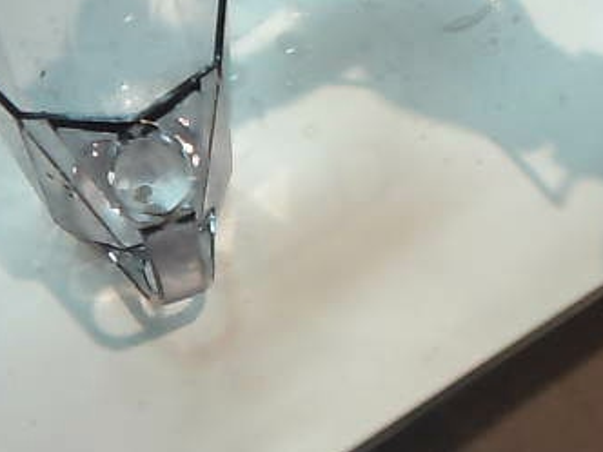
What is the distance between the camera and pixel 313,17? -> Around 39.5cm.
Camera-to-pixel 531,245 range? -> Around 33.8cm.
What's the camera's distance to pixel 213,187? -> Around 27.5cm.
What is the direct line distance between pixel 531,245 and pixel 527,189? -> Around 2.8cm.
